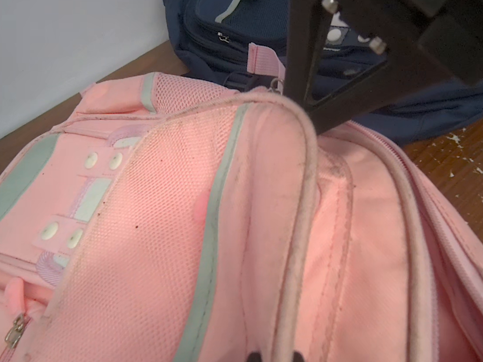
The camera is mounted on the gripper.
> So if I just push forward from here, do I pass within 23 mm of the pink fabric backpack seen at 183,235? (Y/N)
N
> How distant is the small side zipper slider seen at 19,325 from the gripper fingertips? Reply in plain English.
187 mm in a straight line.
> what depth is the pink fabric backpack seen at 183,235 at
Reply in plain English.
157 mm, roughly.
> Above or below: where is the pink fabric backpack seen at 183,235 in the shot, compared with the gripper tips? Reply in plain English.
In the shot, the pink fabric backpack seen at 183,235 is above the gripper tips.
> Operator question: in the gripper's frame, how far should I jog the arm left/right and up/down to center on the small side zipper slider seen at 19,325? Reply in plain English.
Move the gripper 158 mm left and 77 mm down.
